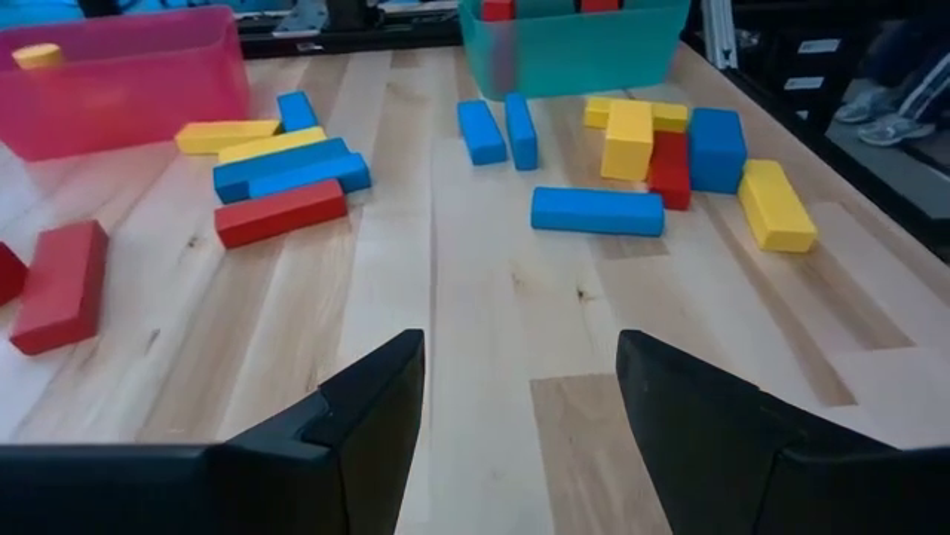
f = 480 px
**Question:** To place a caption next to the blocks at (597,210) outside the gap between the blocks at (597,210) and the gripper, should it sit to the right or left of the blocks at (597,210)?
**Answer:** right

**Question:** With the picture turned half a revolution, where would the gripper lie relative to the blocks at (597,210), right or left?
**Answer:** right

